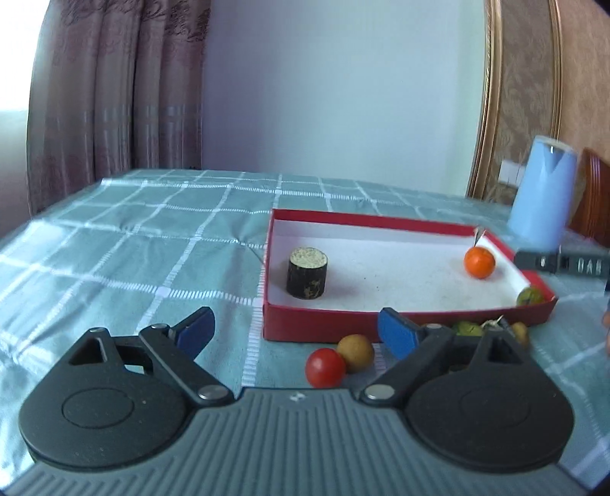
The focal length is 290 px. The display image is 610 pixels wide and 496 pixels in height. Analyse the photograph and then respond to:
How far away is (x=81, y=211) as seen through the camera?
1.226 feet

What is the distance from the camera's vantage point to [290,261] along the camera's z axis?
0.793 ft

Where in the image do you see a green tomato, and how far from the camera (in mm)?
(530, 296), 226 mm

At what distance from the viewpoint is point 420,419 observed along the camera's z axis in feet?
0.157

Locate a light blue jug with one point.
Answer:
[543, 193]

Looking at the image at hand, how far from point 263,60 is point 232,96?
22.1 cm

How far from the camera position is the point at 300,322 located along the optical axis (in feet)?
0.625

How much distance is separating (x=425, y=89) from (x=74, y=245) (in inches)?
48.88

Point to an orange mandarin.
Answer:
[479,261]

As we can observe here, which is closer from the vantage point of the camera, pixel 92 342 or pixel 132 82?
pixel 92 342

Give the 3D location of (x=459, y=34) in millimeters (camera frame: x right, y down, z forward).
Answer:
(690, -881, 812)

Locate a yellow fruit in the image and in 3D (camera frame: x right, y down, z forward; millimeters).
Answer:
(355, 352), at (38, 72, 174)

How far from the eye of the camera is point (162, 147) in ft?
3.598

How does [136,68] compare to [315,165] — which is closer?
[136,68]

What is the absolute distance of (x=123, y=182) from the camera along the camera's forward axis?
0.514m

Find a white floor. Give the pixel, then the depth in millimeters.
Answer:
(375, 280), 287 millimeters

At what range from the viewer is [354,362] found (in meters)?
0.173

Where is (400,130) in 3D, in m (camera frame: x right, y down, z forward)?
(0.431, -0.465, 1.071)

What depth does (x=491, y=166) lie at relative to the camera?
91.8 cm

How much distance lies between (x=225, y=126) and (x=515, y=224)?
1.213 metres

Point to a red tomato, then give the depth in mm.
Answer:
(325,367), 161 mm

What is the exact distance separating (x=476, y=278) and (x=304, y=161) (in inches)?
40.13

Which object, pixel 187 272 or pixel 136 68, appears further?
pixel 136 68
